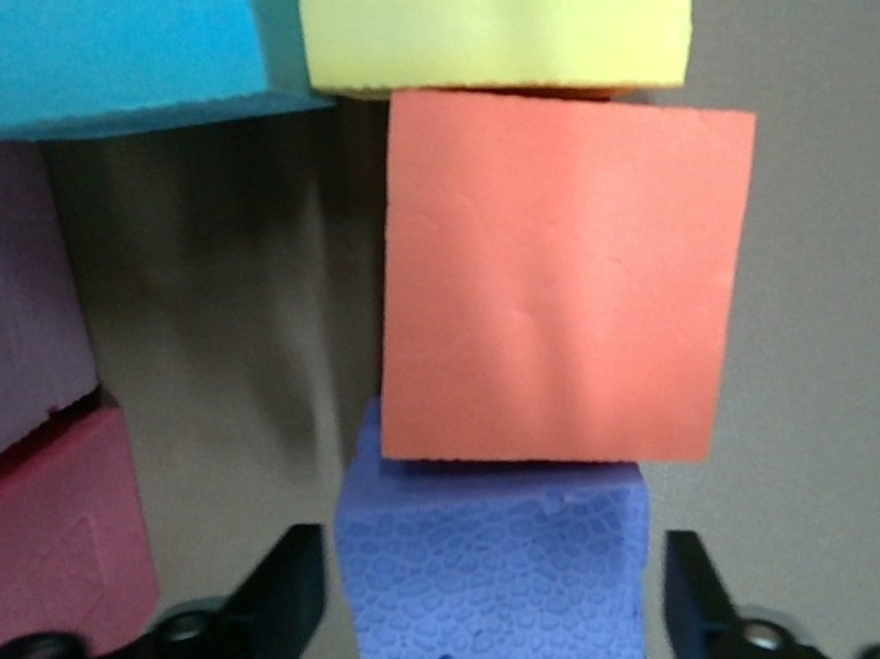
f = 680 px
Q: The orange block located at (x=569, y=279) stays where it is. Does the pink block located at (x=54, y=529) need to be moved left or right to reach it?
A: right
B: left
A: A
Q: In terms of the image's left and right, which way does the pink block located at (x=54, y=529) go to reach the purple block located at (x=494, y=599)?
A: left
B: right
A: B
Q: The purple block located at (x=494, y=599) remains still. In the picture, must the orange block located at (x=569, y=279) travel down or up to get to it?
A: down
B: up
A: A
